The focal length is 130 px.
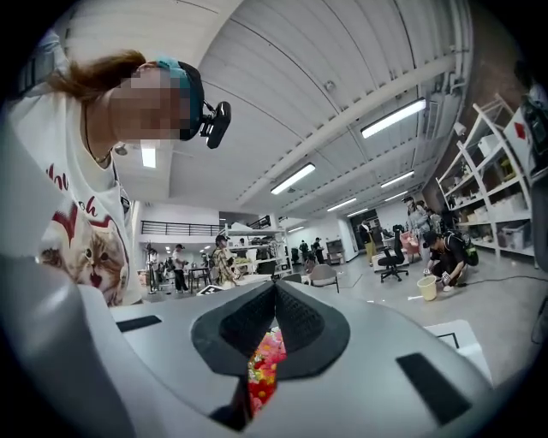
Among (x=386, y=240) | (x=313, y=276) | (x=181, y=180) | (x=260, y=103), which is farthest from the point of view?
(x=386, y=240)

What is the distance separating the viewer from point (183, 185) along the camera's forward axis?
264.7cm

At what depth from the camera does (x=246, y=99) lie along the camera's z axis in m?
1.298

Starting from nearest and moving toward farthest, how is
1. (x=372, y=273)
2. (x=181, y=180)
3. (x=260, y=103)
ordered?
(x=260, y=103) < (x=181, y=180) < (x=372, y=273)

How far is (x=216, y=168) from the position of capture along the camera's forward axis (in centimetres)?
243.2

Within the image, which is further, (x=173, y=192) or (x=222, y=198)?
(x=222, y=198)

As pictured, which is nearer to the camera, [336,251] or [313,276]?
[313,276]

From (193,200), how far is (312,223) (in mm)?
4359

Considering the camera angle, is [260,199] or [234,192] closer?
[234,192]

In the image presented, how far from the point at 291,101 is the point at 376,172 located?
371.3 centimetres

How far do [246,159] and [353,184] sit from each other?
12.268ft

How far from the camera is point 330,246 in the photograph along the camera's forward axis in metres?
4.838

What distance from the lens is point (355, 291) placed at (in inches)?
88.85

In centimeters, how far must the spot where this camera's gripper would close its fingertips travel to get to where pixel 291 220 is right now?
504.2

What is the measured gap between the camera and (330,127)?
5.785 feet

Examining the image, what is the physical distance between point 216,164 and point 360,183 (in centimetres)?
464.2

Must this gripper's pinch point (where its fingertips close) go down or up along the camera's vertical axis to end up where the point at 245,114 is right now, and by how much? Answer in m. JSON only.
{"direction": "up", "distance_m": 1.496}

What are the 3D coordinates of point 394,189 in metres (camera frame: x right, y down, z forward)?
(4.690, -1.103, 4.035)

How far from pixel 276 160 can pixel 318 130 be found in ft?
3.349

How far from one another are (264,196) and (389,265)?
3.790m

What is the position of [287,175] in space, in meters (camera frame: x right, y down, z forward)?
(0.272, -1.056, 3.199)

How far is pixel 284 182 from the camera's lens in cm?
275.2

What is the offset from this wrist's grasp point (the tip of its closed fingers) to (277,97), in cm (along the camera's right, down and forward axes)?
(2.3, -163.1, 122.5)

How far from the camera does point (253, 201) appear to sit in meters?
4.213

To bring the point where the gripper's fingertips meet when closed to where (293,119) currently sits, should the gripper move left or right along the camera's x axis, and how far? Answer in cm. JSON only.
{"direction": "right", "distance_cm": 26.3}

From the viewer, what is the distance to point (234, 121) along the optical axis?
1.576 metres

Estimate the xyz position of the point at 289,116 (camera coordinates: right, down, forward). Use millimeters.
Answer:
(199, -1511, 1651)
